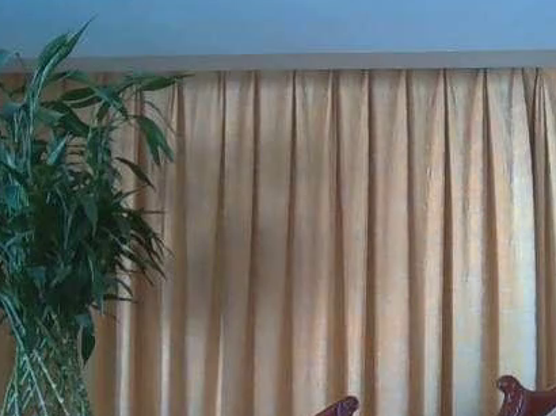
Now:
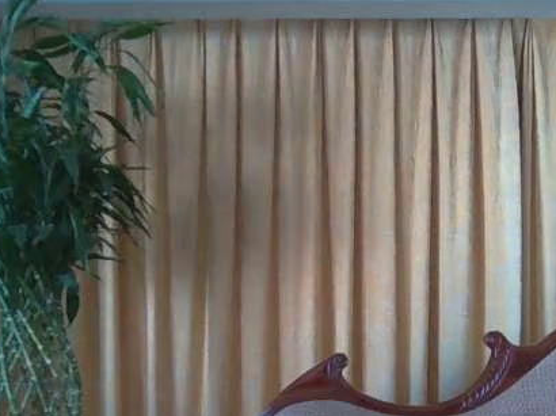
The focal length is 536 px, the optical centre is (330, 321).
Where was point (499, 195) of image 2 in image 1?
[513, 239]
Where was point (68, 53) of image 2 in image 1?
[93, 104]
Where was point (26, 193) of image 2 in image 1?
[47, 236]
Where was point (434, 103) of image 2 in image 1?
[447, 149]
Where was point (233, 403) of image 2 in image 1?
out of view
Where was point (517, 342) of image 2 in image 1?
[532, 387]
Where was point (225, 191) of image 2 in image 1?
[241, 234]
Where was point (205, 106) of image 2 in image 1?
[223, 152]
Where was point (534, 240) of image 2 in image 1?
[549, 283]
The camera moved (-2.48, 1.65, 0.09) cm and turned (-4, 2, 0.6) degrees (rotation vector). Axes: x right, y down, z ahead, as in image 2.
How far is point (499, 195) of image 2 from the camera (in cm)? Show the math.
Match in image 1: (513, 239)
Lens distortion: small
Without the rotation = (513, 239) rotated by (4, -2, -0.6) degrees = (494, 200)
Shift in x = 494 − 499 = -5 px, too small to triangulate
Depth by eye ≈ 237.9 cm
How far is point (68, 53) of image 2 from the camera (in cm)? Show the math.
Match in image 1: (93, 104)
Lens distortion: small
Without the rotation = (93, 104) rotated by (4, -2, -0.6) degrees = (60, 58)
Shift in x = 60 − 68 = -8 px, too small to triangulate
Depth by eye ≈ 213.3 cm
